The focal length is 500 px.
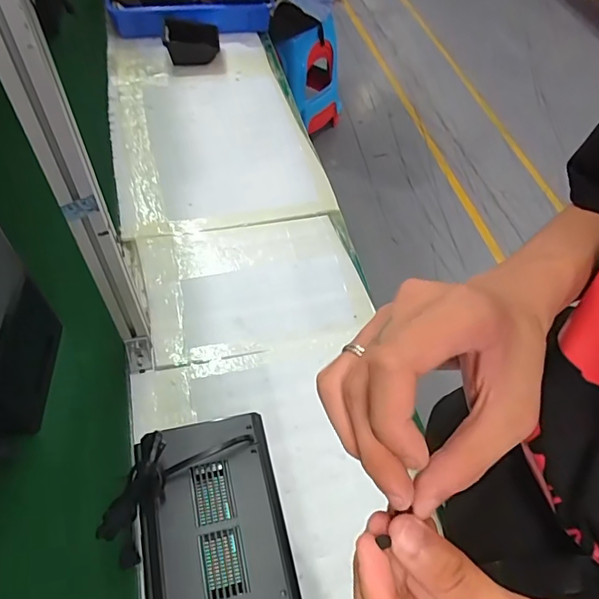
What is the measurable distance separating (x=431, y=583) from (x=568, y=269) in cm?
19.9

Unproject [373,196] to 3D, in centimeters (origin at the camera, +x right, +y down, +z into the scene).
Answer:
(31.9, -44.4, 213.1)

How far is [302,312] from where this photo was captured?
2.872 ft

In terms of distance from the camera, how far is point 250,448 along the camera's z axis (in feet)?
1.748

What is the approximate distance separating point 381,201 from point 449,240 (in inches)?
13.75

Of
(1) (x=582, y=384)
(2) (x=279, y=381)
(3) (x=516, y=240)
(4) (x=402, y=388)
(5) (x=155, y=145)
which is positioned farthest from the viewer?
(3) (x=516, y=240)

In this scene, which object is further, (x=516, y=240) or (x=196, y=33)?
(x=516, y=240)

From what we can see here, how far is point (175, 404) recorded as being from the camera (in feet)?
2.498

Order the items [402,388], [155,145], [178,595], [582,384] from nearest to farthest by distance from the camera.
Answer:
[402,388] < [582,384] < [178,595] < [155,145]

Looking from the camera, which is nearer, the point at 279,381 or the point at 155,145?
the point at 279,381

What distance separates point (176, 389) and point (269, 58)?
922 millimetres

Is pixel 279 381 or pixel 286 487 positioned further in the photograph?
pixel 279 381

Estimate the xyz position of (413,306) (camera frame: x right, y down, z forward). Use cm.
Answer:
(4.8, 0.3, 21.0)

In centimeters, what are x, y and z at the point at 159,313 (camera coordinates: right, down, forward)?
(-23.7, 2.3, 84.0)

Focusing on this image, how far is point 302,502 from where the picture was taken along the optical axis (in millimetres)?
695

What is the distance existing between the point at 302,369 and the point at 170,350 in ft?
0.706

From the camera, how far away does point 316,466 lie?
718 millimetres

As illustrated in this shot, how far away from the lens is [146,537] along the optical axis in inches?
19.80

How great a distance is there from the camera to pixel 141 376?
77.0 cm

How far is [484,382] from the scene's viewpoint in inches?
8.56

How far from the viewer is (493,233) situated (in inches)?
83.18

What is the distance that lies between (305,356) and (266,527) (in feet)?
1.176

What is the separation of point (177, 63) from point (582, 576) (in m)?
1.322
